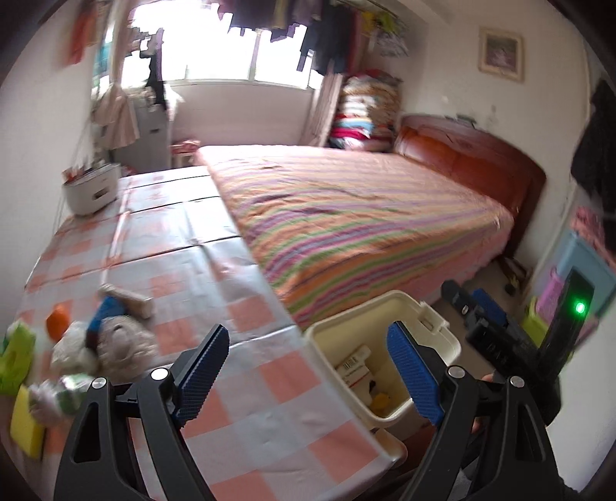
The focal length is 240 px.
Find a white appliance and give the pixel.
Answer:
[92, 189]

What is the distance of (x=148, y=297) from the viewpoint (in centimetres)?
31.2

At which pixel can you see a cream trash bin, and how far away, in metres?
(431,320), 0.366 metres

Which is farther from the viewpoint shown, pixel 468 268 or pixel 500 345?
pixel 468 268

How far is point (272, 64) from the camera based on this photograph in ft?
6.772

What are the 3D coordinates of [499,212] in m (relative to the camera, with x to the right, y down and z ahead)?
(1.416, -0.361, 1.294)

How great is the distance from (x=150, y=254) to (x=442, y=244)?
824 millimetres

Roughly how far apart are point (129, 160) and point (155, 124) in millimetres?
390

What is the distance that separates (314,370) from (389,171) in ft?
4.793

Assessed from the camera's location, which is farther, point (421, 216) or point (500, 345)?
point (421, 216)

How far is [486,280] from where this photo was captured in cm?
139.6

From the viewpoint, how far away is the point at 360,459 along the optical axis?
17.7 centimetres

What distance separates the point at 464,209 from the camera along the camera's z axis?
42.38 inches

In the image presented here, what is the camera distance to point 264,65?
203.9cm

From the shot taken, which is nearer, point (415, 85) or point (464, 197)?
point (464, 197)

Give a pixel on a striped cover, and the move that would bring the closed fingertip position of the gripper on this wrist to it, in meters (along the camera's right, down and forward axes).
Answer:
[358, 224], offset (0.132, -0.133, 0.470)

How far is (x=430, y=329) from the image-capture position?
36.2 cm

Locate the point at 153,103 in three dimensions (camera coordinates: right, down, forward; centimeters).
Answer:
(-119.1, -122.0, 122.5)

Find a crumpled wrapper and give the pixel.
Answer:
(58, 393)

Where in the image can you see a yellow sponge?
(25,424)

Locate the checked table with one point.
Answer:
[246,416]

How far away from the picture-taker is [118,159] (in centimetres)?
139.8

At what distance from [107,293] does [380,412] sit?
54.5 cm
